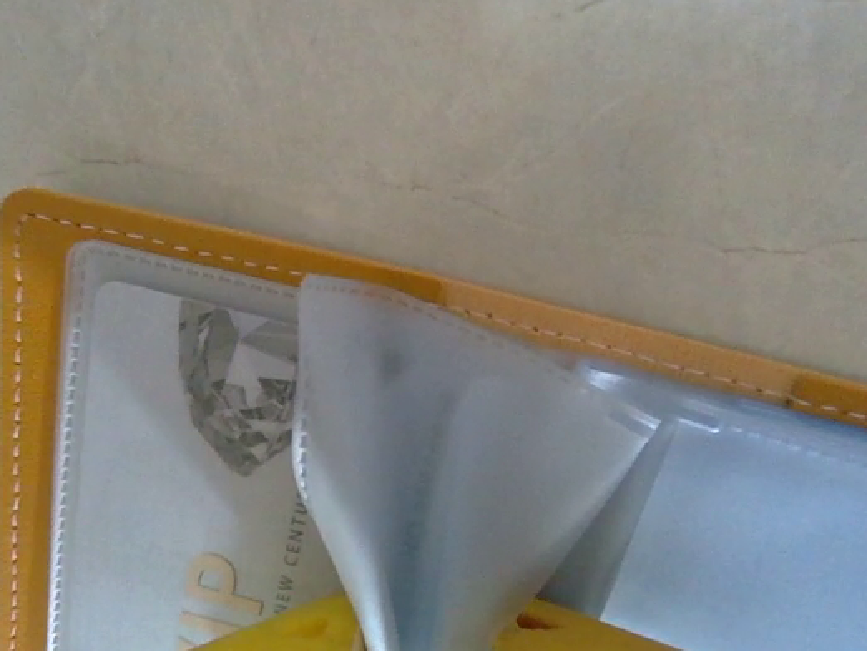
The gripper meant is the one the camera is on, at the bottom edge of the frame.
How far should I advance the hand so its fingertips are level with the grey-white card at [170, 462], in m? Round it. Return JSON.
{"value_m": 0.01}

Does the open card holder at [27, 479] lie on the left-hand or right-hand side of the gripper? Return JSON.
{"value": "left"}

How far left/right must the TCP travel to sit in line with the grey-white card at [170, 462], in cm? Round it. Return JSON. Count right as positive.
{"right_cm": -4}

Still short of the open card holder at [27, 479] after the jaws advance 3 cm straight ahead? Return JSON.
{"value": false}

